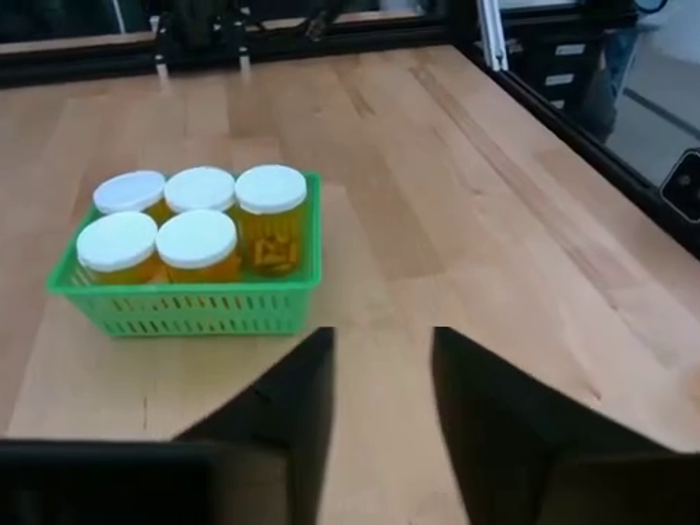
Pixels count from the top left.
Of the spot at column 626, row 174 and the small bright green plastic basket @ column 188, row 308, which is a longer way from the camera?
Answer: The spot at column 626, row 174.
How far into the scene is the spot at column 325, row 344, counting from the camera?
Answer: 0.094 m.
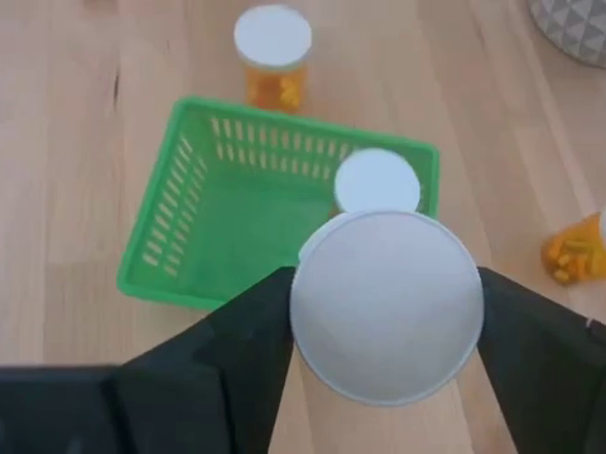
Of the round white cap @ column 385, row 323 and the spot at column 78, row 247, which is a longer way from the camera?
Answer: The spot at column 78, row 247.
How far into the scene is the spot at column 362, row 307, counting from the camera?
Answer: 0.090 m.
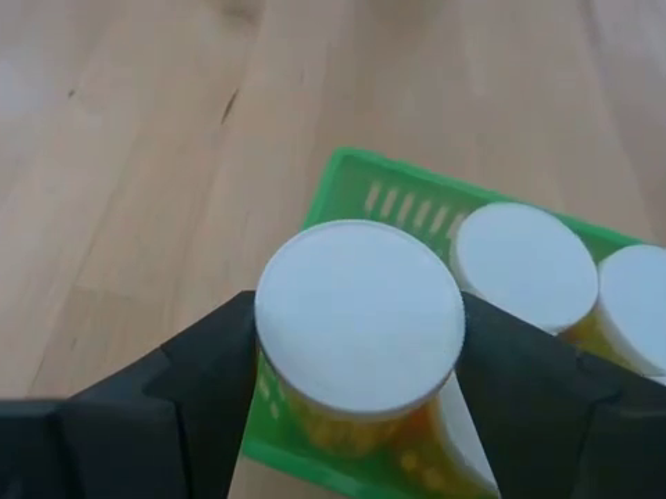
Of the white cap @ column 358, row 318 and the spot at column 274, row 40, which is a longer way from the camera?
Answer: The spot at column 274, row 40.
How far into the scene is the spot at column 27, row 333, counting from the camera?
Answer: 0.171 m.
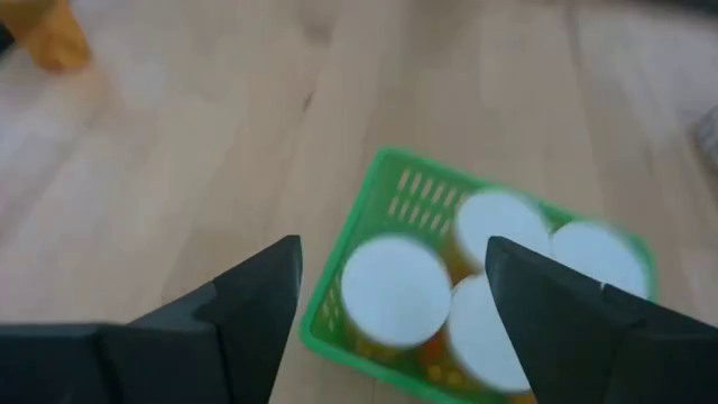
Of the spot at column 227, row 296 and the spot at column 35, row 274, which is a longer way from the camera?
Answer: The spot at column 35, row 274.
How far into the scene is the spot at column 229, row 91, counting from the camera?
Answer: 0.281 m.
